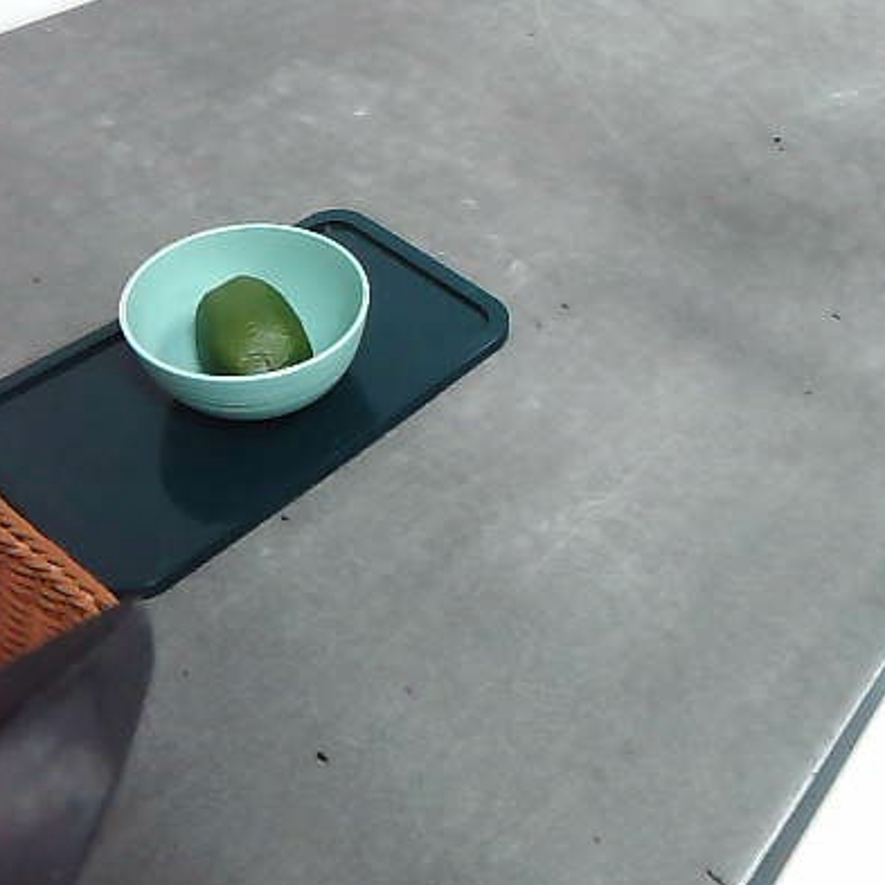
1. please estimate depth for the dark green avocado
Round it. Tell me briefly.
Maybe 53 centimeters.
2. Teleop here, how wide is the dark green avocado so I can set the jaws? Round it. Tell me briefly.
That'd be about 5 centimeters.
